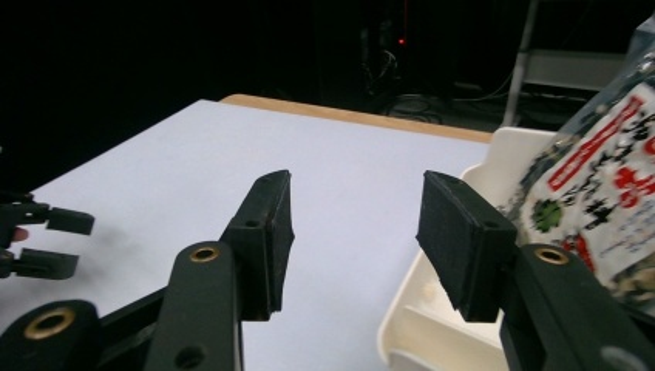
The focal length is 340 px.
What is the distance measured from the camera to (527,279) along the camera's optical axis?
65 millimetres

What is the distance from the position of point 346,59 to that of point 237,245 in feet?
5.34

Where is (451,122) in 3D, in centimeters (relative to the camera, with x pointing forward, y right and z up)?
(168.9, 63.0, 31.4)

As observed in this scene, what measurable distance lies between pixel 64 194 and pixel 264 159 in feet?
1.00

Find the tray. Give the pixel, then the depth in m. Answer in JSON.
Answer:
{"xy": [431, 325], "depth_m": 0.202}

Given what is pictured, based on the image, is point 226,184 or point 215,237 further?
point 226,184

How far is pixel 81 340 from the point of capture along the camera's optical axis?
0.05 m

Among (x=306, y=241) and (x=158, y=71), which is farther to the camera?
(x=158, y=71)

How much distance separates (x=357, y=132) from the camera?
0.52 meters

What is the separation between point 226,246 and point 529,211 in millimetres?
271

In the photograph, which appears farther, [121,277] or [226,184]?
[226,184]

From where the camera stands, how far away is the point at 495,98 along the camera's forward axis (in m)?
1.76

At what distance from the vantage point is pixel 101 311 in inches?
12.65

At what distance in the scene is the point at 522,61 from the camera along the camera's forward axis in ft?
4.48

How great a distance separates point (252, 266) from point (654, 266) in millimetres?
210

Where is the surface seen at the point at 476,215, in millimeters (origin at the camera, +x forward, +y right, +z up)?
(77, 34, -7)

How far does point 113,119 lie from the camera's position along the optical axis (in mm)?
1078

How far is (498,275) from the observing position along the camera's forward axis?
0.245 ft
